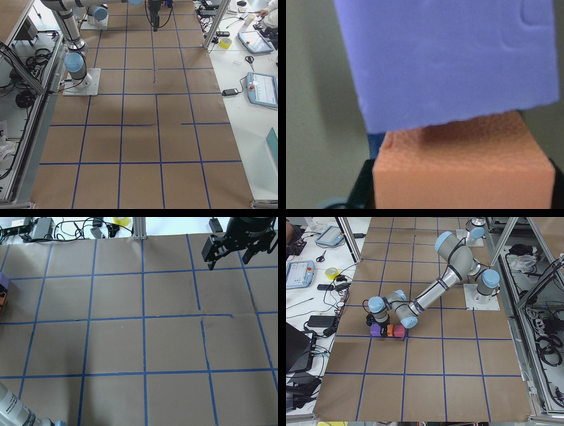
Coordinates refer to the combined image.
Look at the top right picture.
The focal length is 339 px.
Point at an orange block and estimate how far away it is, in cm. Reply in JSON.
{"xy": [461, 207], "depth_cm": 10.9}
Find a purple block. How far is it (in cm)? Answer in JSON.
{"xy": [440, 25], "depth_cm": 9.2}
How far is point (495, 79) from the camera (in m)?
0.096
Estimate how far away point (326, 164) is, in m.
0.170
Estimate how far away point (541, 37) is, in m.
0.093
